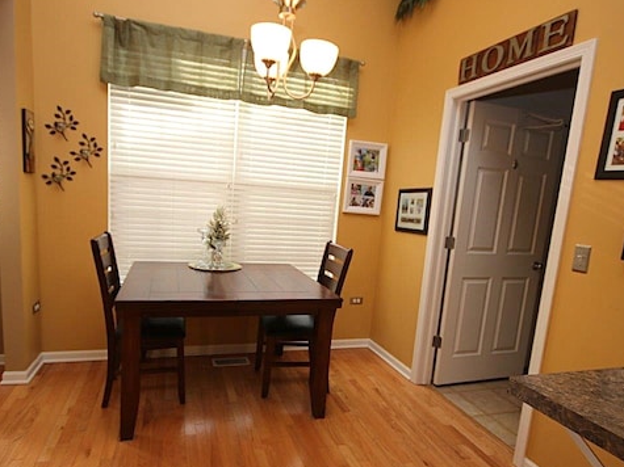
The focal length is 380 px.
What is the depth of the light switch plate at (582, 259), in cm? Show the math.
Edge pixels: (583, 244), (579, 273)
Actual size ~ 13.7 cm
Apparent size = sqrt((583 - 579)**2 + (273 - 244)**2) = 29 px
Depth = focal length * actual size / apparent size = 380 * 13.7 / 29 = 179.5 cm
